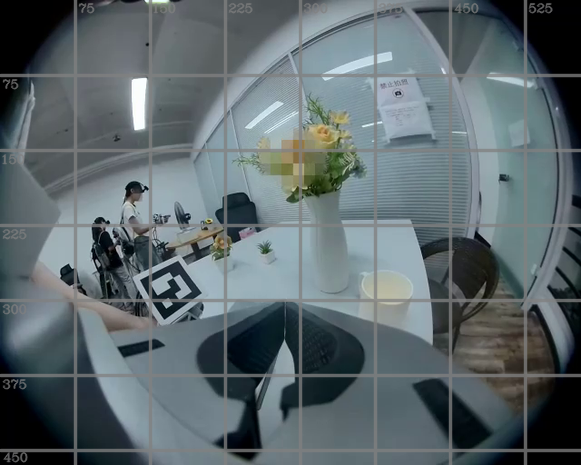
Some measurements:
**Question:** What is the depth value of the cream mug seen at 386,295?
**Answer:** 18 cm.

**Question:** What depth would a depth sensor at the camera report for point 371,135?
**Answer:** 71 cm.

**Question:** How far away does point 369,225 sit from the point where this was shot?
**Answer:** 68 cm.

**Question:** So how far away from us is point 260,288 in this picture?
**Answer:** 39 cm.

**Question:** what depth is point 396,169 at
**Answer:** 70 cm.

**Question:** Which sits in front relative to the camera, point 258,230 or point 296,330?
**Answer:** Point 296,330.

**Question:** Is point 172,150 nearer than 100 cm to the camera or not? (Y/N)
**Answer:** N.

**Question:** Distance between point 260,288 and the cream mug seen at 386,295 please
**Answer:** 33 cm.

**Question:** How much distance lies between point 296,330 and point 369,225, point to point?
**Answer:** 75 cm.

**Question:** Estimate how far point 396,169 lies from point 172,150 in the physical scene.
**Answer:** 397 cm.

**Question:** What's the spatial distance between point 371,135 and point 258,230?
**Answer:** 151 cm.

